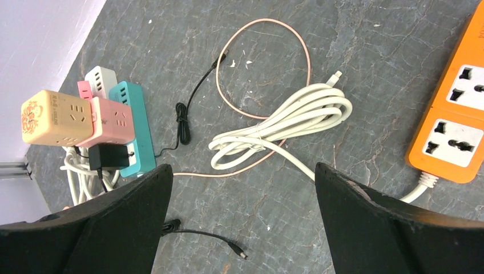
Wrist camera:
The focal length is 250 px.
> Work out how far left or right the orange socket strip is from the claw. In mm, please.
Looks like 175 millimeters to the right.
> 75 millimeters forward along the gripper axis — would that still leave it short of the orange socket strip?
no
